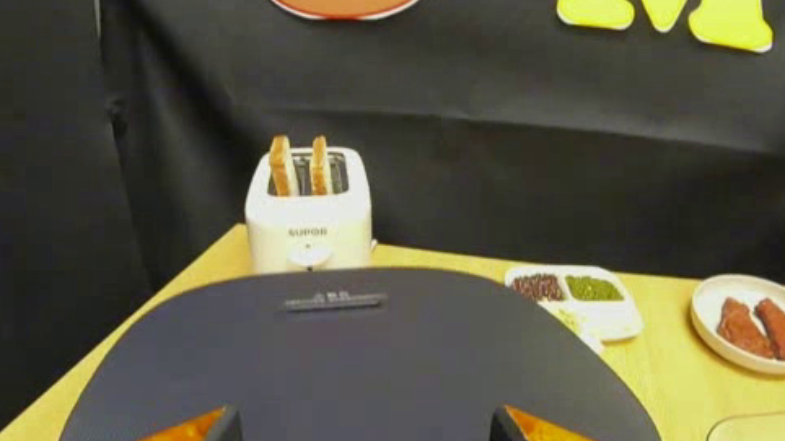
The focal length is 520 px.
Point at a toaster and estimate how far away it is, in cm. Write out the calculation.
Position in the image: (308, 209)
Edges: (244, 214), (369, 205)
Size in pixels = sqrt((369 - 244)^2 + (214 - 205)^2) = 125 px
Physical size ≈ 11.4 cm
Distance = focal length * physical size / size in pixels = 520 * 11.4 / 125 = 47.4 cm
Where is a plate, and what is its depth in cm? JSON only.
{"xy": [759, 324], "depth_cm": 49.8}
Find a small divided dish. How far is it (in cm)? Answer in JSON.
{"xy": [578, 292], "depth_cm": 58.2}
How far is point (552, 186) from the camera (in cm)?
74.0
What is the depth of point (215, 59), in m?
0.713
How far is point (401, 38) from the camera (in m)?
0.683
